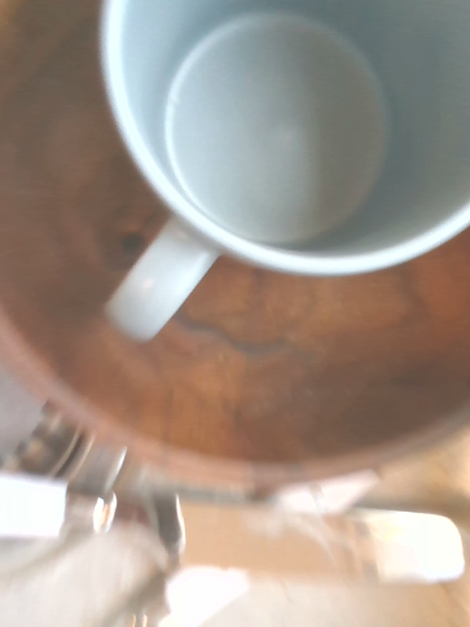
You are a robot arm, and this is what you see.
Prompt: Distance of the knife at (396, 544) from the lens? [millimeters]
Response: 253 mm

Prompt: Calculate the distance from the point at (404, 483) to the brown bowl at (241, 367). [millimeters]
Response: 68 mm

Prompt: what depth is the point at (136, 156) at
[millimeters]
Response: 156 mm

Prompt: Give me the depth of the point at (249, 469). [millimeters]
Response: 200 mm

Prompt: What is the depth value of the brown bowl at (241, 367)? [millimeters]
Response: 240 mm

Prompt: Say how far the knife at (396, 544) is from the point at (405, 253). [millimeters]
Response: 131 mm

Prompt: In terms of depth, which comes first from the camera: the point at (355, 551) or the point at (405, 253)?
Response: the point at (405, 253)

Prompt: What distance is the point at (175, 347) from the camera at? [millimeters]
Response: 240 mm

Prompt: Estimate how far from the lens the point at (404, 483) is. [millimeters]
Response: 255 mm

